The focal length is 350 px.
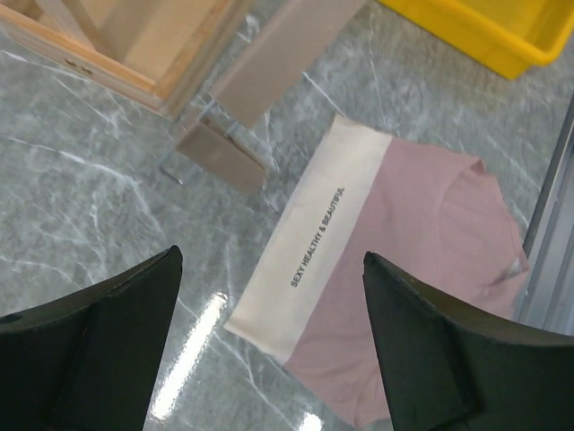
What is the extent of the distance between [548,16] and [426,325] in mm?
606

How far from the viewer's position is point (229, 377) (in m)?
0.363

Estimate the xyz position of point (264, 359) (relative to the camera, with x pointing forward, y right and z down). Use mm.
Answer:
(369, -23, 149)

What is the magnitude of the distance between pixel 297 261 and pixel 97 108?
0.996ft

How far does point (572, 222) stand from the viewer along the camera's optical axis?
1.404ft

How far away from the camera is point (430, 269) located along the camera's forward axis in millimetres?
401

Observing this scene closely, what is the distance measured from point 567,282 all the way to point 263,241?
0.361 metres

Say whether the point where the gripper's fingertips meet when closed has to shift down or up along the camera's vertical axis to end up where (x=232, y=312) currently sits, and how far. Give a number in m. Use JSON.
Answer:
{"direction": "down", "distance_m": 0.084}

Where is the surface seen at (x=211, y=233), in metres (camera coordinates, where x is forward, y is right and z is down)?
(0.396, -0.084, 0.018)

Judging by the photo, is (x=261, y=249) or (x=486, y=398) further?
(x=261, y=249)

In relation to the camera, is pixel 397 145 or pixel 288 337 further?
pixel 397 145

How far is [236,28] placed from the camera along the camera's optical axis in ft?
1.499

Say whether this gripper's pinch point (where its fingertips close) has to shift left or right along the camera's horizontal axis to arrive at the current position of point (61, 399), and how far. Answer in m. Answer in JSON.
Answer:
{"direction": "left", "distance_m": 0.041}

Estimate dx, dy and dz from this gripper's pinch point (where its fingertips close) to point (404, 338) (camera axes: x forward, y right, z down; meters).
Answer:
(-0.053, 0.039, 0.015)

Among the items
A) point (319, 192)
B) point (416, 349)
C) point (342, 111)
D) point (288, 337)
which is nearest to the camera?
point (416, 349)

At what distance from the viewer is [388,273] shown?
0.114 metres

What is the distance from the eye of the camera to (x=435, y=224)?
0.413m

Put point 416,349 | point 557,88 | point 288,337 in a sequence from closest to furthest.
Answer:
point 416,349 < point 288,337 < point 557,88

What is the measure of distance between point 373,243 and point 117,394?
1.120 feet

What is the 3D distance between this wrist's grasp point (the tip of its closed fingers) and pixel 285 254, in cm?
24.7

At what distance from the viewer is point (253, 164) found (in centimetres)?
20.9

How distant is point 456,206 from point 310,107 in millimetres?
216

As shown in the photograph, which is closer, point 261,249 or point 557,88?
point 261,249

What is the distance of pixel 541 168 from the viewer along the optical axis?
443 mm

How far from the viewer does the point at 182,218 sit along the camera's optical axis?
398 millimetres

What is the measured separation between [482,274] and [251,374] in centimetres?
28.4

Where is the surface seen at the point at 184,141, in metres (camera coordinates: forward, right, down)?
(0.184, -0.053, -0.040)
